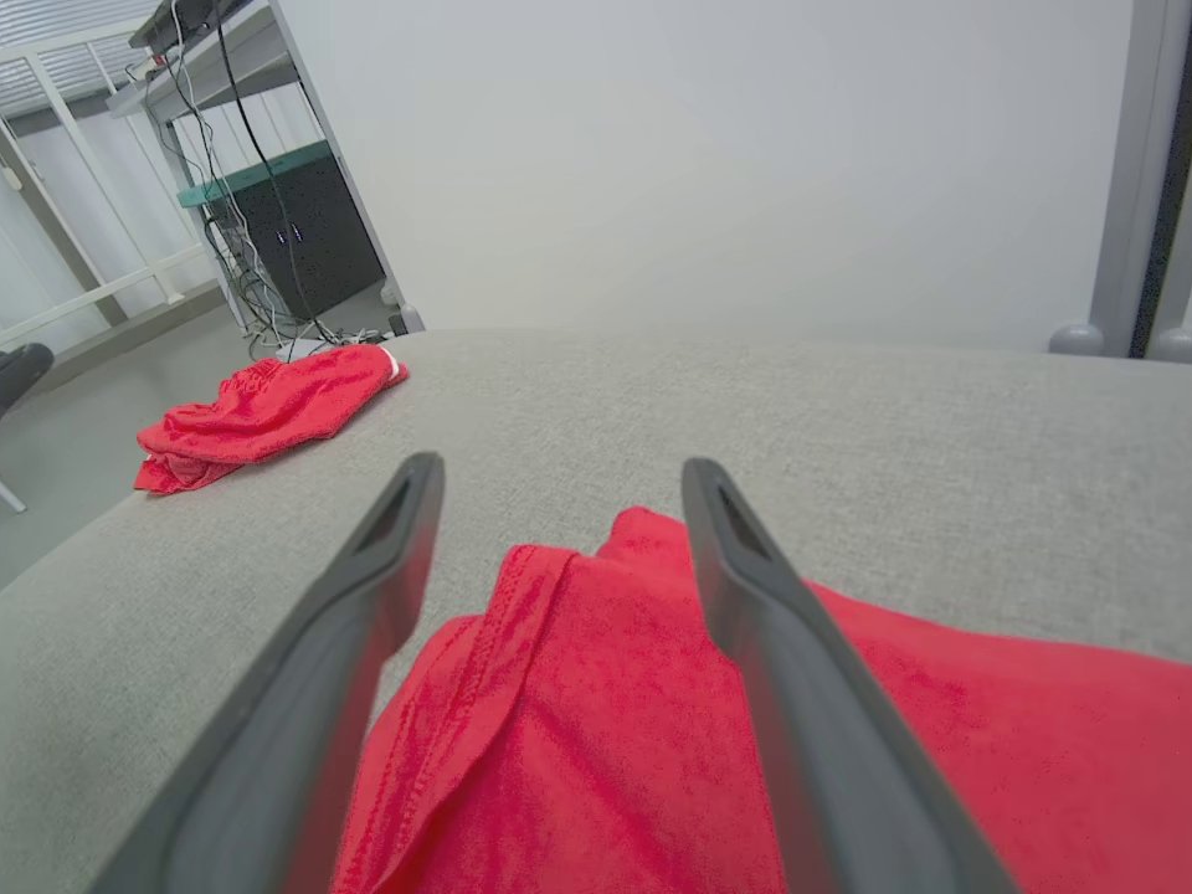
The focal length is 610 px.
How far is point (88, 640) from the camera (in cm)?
32.1
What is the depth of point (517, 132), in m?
0.756
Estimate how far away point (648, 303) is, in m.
0.783
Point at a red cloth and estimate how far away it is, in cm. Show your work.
Pixel: (283, 405)
Edges: (150, 454), (394, 360)
Size in the image = sqrt((394 - 150)**2 + (454 - 360)**2) = 261 px
True size ~ 18.5 cm
Distance = focal length * true size / size in the image = 610 * 18.5 / 261 = 43.2 cm
